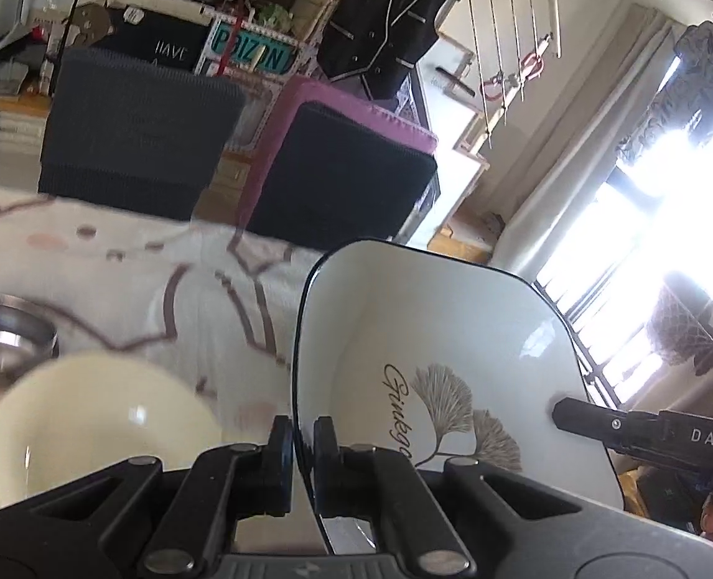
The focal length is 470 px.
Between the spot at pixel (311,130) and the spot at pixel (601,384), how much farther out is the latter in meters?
1.48
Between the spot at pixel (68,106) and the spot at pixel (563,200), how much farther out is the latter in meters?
2.05
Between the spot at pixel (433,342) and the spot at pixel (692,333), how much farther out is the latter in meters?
1.33
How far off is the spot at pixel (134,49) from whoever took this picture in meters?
1.66
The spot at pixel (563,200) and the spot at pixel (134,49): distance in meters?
2.58
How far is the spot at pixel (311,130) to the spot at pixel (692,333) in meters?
1.66
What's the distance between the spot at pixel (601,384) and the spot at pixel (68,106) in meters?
2.90
